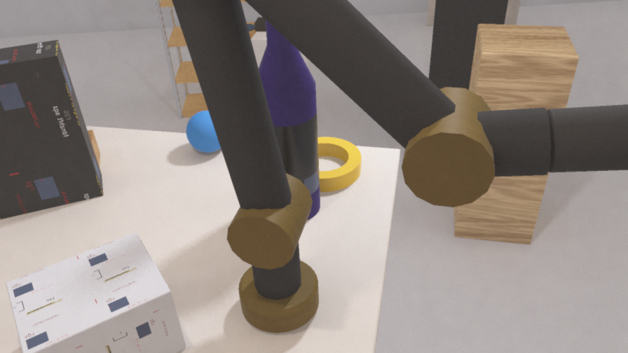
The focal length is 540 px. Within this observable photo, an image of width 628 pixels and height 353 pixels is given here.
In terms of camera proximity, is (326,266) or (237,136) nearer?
(237,136)

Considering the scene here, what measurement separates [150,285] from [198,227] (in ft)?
0.673

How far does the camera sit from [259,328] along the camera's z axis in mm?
580

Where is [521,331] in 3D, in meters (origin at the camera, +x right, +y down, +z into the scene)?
(0.614, 0.459, 1.605)

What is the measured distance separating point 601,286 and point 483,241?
39.0cm

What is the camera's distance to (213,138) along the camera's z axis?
841 millimetres

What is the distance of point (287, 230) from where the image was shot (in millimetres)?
500

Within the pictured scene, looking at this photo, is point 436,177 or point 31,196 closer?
point 436,177

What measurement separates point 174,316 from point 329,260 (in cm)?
20.6

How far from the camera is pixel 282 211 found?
20.03 inches

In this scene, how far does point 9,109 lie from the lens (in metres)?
0.682

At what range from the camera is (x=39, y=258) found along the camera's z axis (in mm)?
690

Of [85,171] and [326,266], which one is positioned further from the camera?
[85,171]

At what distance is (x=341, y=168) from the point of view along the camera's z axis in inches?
30.97

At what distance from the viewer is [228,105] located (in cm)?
44.5

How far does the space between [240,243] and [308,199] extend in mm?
82

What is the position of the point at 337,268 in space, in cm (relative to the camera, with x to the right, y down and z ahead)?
(2.8, 11.1, 65.6)
